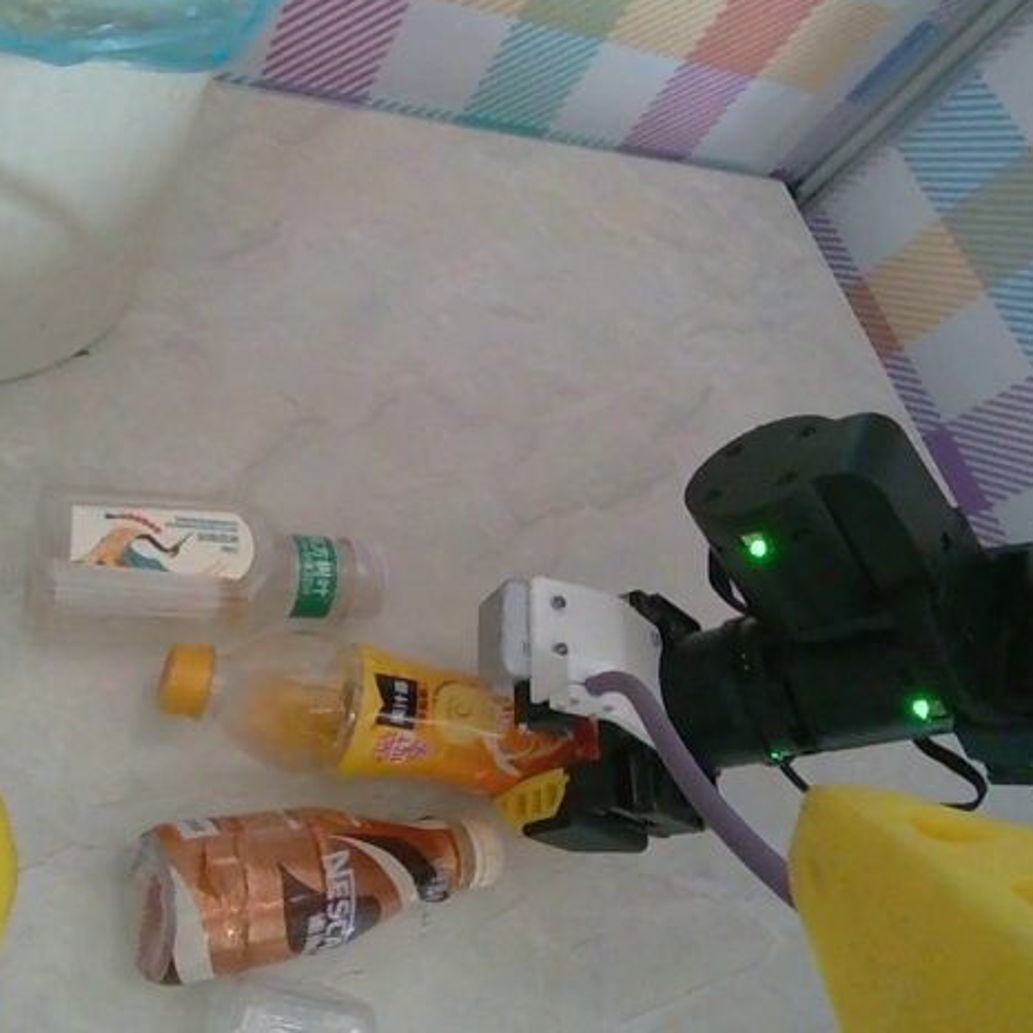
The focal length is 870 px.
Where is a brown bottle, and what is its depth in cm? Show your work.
Pixel: (300, 890)
Opposite edges: (306, 809), (322, 950)
Size in pixels = √((322 − 306)² + (950 − 809)²) = 142 px
True size ≈ 5.2 cm
Depth = focal length × true size ÷ size in pixels = 870 × 5.2 ÷ 142 = 31.9 cm
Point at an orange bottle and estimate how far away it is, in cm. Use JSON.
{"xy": [375, 723], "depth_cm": 36.8}
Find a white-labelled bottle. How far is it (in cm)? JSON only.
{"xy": [176, 553], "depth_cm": 36.9}
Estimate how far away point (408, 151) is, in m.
0.65
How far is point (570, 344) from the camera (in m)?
0.63
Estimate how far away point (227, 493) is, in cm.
46.0
